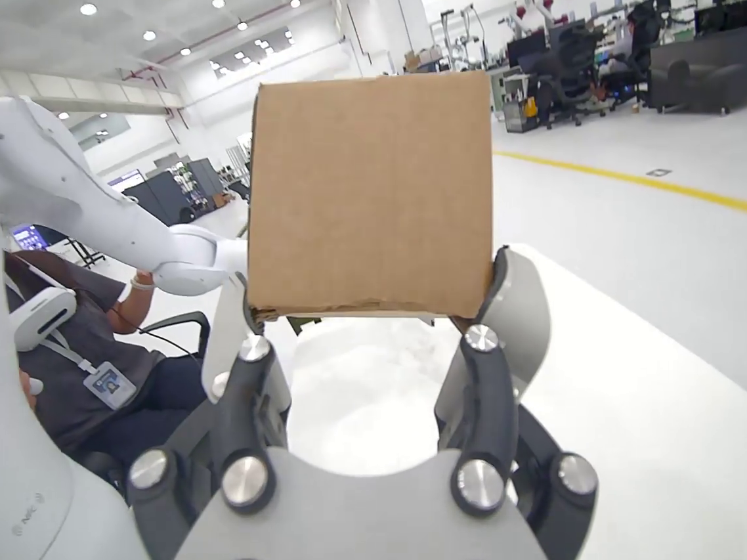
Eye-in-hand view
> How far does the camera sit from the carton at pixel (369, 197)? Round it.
4 inches
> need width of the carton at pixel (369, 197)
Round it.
3 inches
